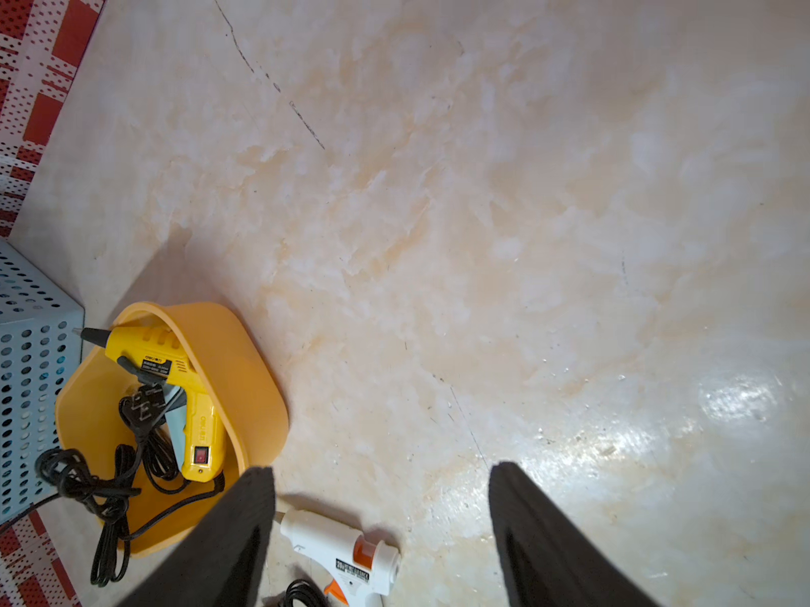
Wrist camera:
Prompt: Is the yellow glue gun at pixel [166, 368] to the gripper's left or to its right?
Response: For the yellow glue gun at pixel [166, 368], it's left.

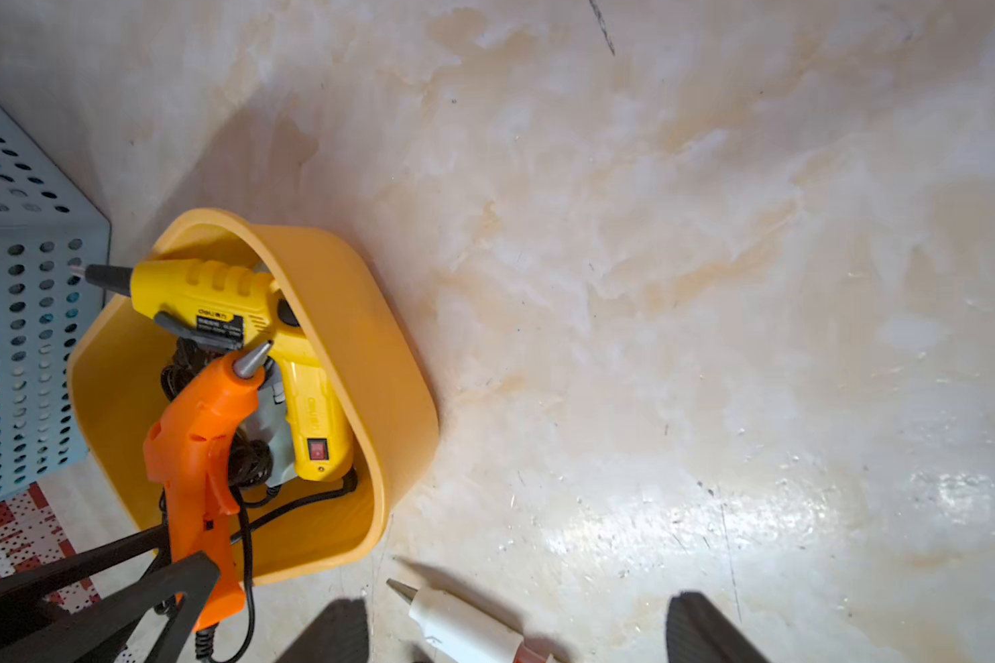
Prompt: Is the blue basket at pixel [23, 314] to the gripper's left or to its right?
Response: For the blue basket at pixel [23, 314], it's left.

